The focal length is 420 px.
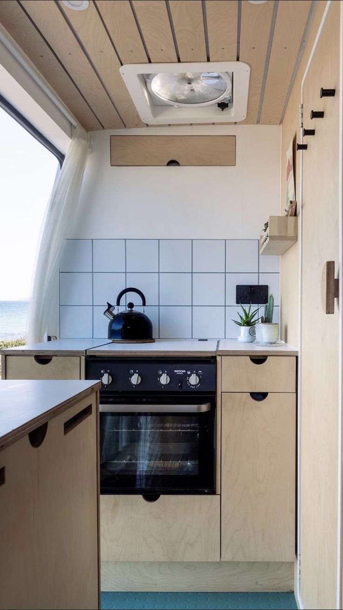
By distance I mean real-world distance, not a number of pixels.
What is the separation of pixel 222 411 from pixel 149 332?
1.76 feet

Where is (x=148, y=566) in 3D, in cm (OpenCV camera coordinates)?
(-10, 108, 174)

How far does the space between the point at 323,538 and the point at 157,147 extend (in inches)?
76.4

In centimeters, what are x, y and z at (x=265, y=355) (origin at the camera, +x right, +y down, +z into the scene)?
(38, 20, 170)

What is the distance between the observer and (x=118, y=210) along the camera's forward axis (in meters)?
2.30

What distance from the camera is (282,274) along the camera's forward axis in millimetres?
2174

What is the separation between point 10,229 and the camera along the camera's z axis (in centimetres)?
356

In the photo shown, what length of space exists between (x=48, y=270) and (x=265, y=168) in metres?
1.26

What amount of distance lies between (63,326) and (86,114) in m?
1.10

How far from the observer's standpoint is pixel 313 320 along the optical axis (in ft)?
4.05

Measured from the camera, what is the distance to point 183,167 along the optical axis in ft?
7.45

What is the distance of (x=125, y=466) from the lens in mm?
1720

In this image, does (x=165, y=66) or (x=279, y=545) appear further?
(x=279, y=545)

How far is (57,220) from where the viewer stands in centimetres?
215

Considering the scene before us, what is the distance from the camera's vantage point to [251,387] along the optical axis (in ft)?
5.62

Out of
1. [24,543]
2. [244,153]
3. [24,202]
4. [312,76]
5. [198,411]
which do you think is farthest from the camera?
[24,202]

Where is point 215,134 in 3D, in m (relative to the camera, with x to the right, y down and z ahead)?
(0.24, -0.91, 2.25)

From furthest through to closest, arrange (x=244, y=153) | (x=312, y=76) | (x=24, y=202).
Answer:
(x=24, y=202) → (x=244, y=153) → (x=312, y=76)

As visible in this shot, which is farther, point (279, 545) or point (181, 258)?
point (181, 258)

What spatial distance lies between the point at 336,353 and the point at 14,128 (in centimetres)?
181

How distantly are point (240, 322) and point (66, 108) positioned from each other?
1320 millimetres

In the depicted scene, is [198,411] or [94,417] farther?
[198,411]

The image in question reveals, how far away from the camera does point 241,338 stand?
6.79 ft
